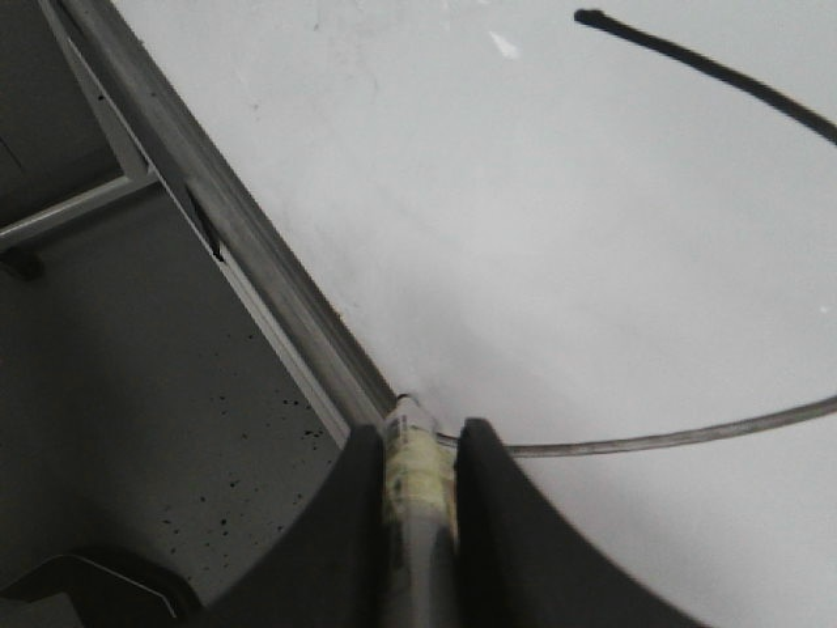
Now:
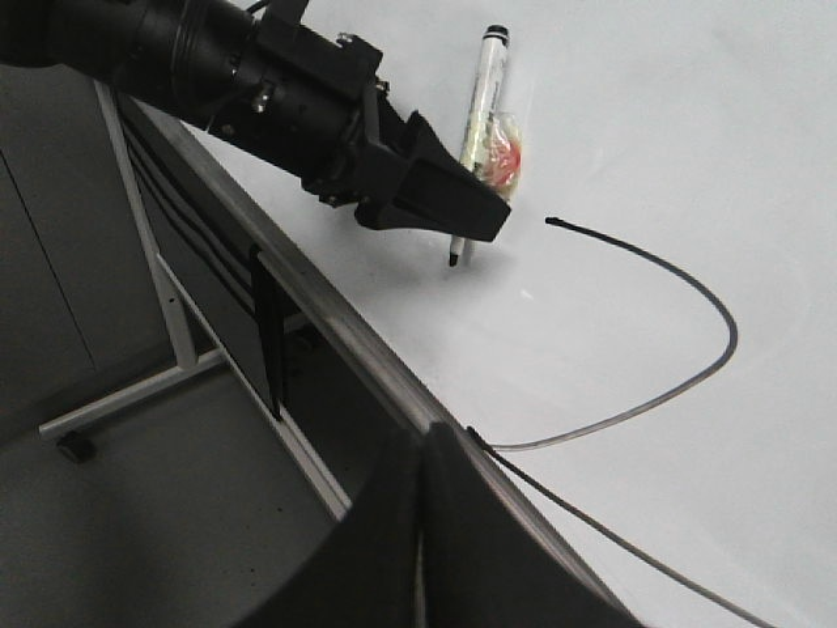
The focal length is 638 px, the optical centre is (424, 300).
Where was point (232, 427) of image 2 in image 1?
[194, 246]
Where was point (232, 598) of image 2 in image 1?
[202, 427]
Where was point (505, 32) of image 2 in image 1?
out of view
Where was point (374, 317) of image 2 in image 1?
[262, 187]
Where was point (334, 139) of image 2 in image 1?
moved
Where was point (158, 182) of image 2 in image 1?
out of view
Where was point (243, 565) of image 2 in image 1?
[214, 394]
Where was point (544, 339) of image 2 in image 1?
[553, 263]
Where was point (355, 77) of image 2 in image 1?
moved
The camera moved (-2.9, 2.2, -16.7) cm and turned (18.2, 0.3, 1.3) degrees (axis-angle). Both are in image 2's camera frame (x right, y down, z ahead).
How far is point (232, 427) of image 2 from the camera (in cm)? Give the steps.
Match in image 1: (194, 246)
Lens distortion: small
Corrected for the turn = (194, 246) rotated by (-18.2, -0.3, -1.3) degrees = (185, 457)
Disparity in x = 185 - 232 = -47 px
Pixels from centre = 185 - 424 = -239 px
Depth = (focal length × move right - pixels from centre × move ahead) / disparity = (638 × (-2.9) - (-239) × (-16.7)) / (-47) = (-1850.2 - 3991.3) / (-47) = -5841.5 / (-47) = 124.3 cm
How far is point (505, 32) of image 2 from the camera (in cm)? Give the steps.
Match in image 1: out of view, so can't triangulate
Depth ≈ 36.7 cm
